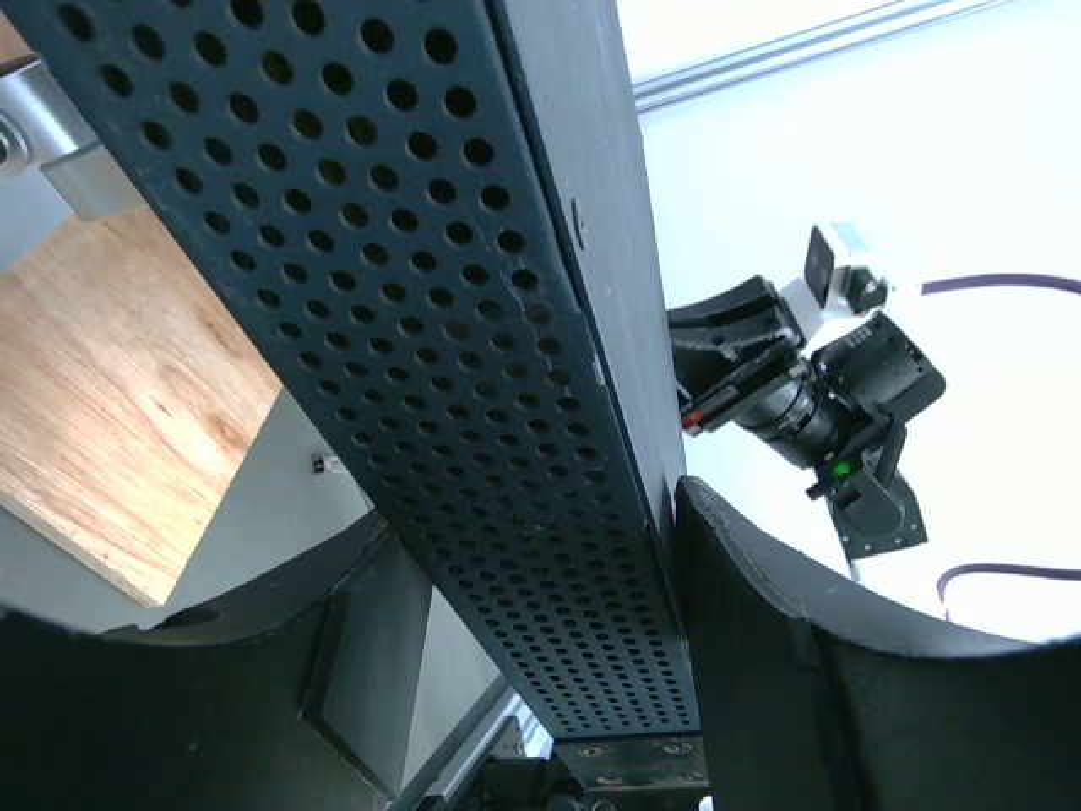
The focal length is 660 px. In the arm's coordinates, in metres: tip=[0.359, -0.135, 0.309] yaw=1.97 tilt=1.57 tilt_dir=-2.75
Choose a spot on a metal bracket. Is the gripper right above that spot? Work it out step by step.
Metal bracket: pixel (46, 136)
Going straight down, the gripper lands: left of the image
Offset right in the image ≈ -0.069 m (as if seen from straight overhead; perspective puts the point's pixel right of the landing spot)
Offset up in the image ≈ 0.188 m
Image right, in the arm's axes = (cos(yaw), sin(yaw)) = (cos(1.97), sin(1.97)) = (-0.389, 0.921)
Image up, in the arm's axes = (-sin(yaw), cos(yaw)) = (-0.921, -0.389)
Move = offset right × image right + offset up × image up = -0.069 × (-0.389, 0.921) + 0.188 × (-0.921, -0.389) = (-0.146, -0.137) m
New position = tip + move = (0.359, -0.135) + (-0.146, -0.137) = (0.213, -0.272) m
Length of the move = √((-0.146)² + (-0.137)²) = 0.200 m
Lined up (within 0.02 m)? 0.200 ≥ 0.02, so no
